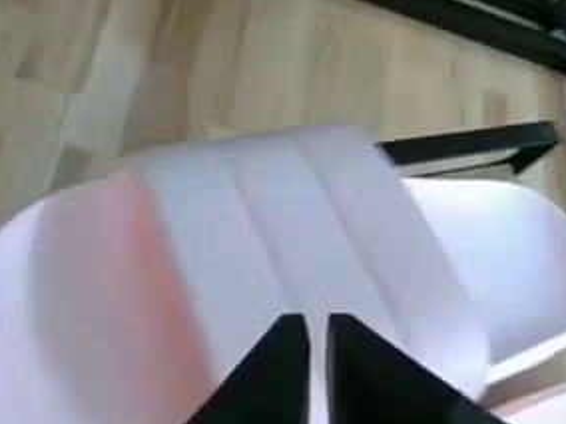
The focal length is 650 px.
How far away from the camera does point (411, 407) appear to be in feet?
0.235

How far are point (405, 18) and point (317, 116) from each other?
152mm

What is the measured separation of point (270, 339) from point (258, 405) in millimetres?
22

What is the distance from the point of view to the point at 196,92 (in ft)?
1.528

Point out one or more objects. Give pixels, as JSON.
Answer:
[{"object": "pink slide", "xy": [212, 301]}]

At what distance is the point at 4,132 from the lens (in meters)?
0.402

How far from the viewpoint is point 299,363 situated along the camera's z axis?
0.277 feet

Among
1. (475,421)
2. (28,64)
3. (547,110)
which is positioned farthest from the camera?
(547,110)

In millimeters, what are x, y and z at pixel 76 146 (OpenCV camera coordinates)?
(-133, -42, 414)

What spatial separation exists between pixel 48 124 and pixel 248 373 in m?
0.373

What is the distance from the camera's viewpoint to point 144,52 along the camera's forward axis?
18.35 inches

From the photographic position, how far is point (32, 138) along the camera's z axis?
406 millimetres

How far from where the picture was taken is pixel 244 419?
2.68 inches

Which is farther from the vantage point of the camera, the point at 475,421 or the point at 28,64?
the point at 28,64

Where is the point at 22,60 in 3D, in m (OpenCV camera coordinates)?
(-0.175, -0.101, 0.430)

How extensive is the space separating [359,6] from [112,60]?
0.227m

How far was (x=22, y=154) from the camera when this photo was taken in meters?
0.399
